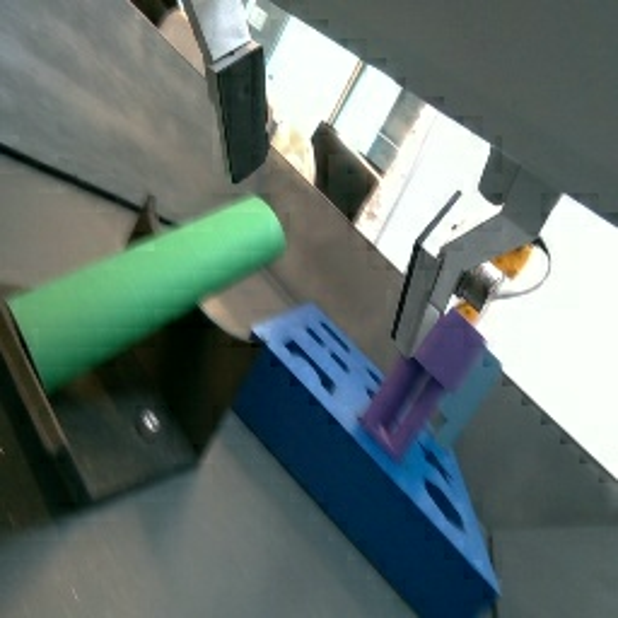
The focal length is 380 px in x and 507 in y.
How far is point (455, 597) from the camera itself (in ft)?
0.88

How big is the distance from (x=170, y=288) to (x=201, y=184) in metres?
0.40

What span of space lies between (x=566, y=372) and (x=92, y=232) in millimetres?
1412

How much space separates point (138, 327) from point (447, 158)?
1.888ft

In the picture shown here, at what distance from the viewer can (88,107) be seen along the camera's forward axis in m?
0.41

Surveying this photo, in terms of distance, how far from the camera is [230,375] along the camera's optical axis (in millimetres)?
219

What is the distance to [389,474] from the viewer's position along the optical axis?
0.913 feet

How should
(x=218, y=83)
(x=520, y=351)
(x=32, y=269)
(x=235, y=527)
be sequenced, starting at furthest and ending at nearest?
(x=520, y=351) > (x=32, y=269) > (x=235, y=527) > (x=218, y=83)

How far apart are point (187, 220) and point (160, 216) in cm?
4.9

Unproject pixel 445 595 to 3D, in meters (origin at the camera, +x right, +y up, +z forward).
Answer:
(0.104, -0.156, 0.271)

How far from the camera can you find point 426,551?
0.894 feet

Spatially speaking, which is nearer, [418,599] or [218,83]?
[218,83]

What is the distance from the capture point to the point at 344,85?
304.1 centimetres

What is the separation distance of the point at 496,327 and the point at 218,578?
4.425 ft

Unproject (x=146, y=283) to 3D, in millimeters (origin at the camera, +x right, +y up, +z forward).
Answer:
(-82, 10, 198)

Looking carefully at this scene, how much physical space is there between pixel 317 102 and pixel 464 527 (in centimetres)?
317.3

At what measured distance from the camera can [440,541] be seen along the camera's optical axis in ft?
0.89

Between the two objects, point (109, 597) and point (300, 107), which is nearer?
point (109, 597)

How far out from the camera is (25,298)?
176mm

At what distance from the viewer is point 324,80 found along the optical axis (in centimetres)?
313.3

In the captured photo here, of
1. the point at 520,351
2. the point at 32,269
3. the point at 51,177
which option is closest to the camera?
the point at 32,269

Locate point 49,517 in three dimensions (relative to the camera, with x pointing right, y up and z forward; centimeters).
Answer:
(-10.4, -6.5, 15.3)

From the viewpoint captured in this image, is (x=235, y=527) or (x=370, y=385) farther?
(x=370, y=385)
